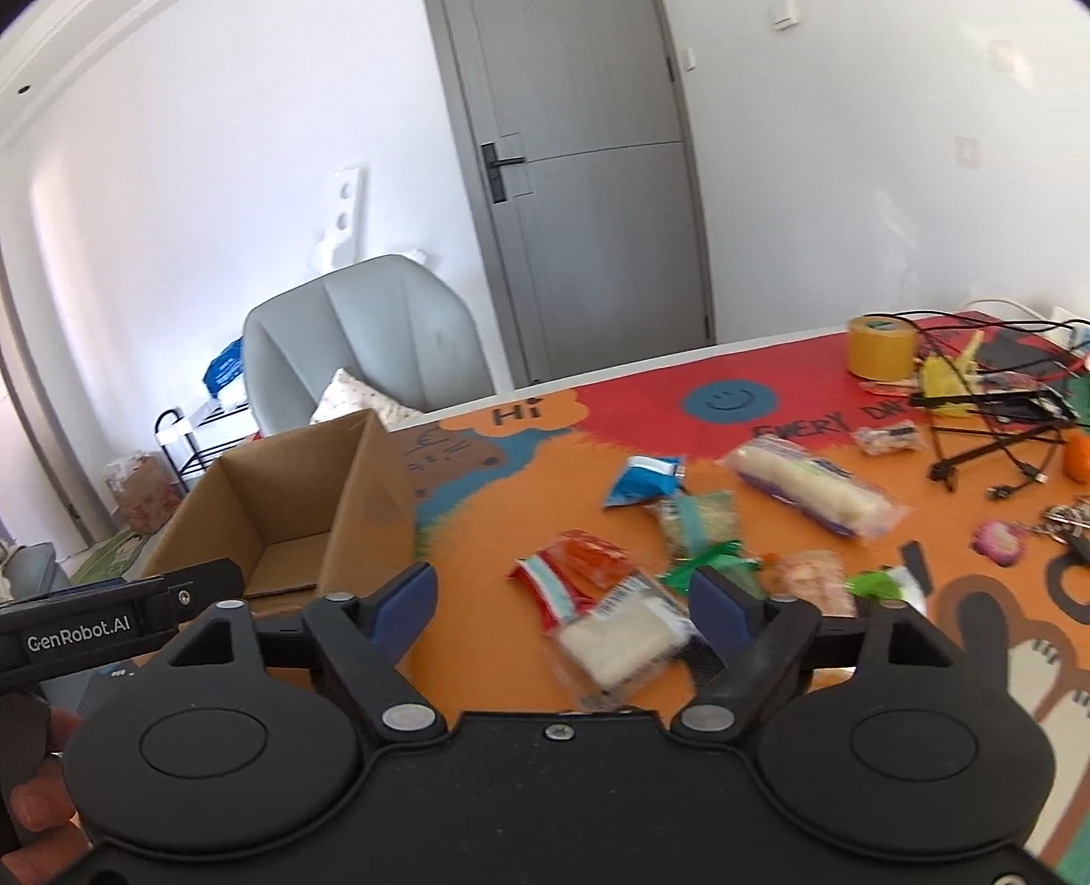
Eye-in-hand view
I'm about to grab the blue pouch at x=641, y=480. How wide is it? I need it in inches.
1.3 inches
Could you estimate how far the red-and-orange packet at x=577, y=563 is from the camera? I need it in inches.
12.1 inches
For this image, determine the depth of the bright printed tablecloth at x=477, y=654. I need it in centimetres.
27.9 centimetres
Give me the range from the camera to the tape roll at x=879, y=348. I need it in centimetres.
43.3 centimetres
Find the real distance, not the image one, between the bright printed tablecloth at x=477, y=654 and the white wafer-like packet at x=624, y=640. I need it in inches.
3.6 inches
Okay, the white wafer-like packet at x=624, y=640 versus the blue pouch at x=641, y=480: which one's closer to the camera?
The white wafer-like packet
